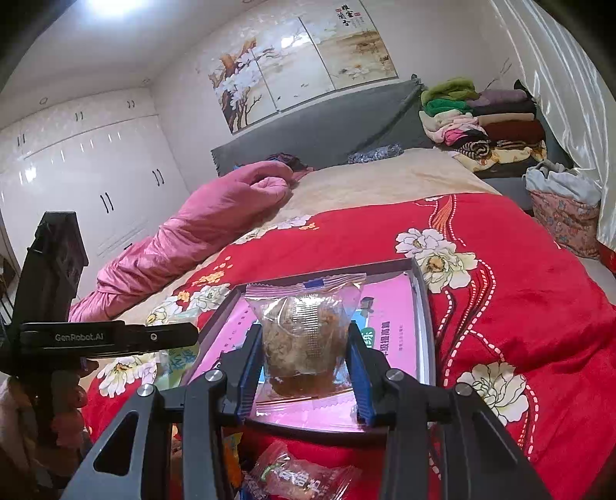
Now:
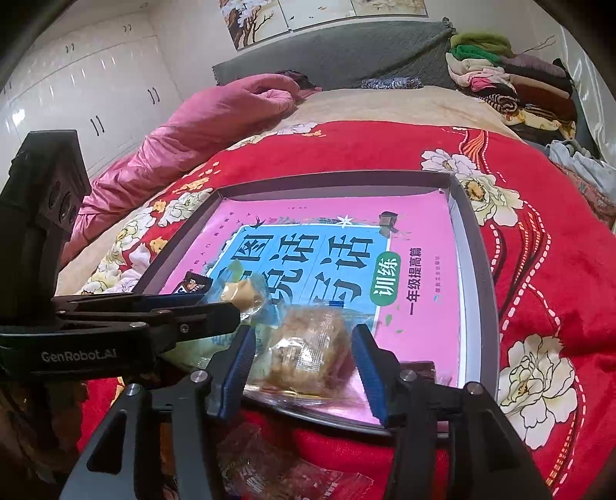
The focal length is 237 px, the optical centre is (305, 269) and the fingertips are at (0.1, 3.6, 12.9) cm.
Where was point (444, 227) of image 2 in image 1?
[407, 302]
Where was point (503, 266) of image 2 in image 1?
[450, 322]
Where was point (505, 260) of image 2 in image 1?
[453, 317]
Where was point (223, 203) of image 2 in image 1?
[241, 298]
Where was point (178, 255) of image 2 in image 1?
[211, 340]
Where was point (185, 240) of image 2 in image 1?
[214, 328]
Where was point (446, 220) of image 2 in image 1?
[408, 296]
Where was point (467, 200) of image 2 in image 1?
[421, 279]
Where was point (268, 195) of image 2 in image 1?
[276, 289]
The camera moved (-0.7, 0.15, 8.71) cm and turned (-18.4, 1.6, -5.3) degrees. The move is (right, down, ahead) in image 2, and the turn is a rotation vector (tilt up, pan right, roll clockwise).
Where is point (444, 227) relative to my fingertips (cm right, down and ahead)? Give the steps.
Match in image 1: (407, 302)
Lens distortion: too large to triangulate
Estimated depth ≈ 17.8 cm
Right of the camera ≈ 12.1 cm
Down from the camera ≈ -3.7 cm
Offset = (right, down, depth) - fingertips = (12.1, -3.7, 17.8) - (0.1, 3.6, 12.9) = (12.0, -7.3, 4.9) cm
Between the fingers? no
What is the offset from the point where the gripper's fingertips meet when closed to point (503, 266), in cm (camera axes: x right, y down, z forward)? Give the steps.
Match in image 1: (450, 322)
Lens distortion: too large to triangulate
Estimated depth ≈ 13.1 cm
Right of the camera ≈ 14.8 cm
Down from the camera ≈ -0.2 cm
Offset = (right, down, depth) - fingertips = (14.8, -0.2, 13.1) - (0.1, 3.6, 12.9) = (14.7, -3.8, 0.2) cm
Between the fingers? no
